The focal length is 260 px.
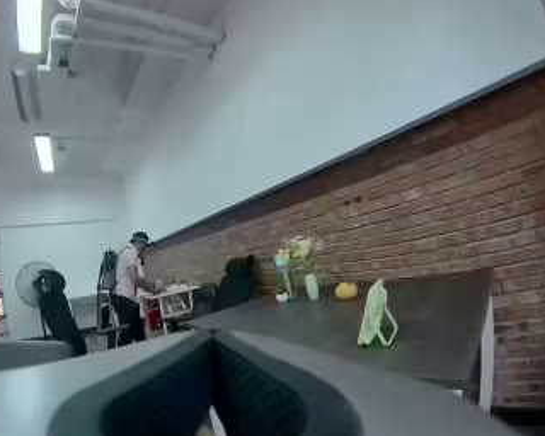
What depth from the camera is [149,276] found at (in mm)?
4548

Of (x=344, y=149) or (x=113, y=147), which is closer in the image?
(x=344, y=149)

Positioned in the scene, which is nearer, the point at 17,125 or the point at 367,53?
the point at 367,53

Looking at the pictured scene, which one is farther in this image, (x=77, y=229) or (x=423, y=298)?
(x=77, y=229)

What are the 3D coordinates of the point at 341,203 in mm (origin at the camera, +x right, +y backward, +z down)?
(405, -1517, -83)

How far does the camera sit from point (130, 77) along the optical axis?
7.943ft

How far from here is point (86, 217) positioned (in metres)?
4.252

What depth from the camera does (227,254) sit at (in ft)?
7.999

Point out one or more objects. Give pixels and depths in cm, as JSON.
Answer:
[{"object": "fan", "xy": [377, 312], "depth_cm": 66.5}]

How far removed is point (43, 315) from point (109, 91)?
2.776 meters

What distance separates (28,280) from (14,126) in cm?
271.1

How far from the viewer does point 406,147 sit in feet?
3.981

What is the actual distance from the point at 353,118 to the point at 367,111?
0.079 m

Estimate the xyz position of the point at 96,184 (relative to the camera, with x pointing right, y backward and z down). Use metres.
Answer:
(-3.613, -4.483, -0.682)

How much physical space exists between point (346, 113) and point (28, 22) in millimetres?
2249

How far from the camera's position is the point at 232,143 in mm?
1982

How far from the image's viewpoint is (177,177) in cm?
277.2

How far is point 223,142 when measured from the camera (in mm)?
2064
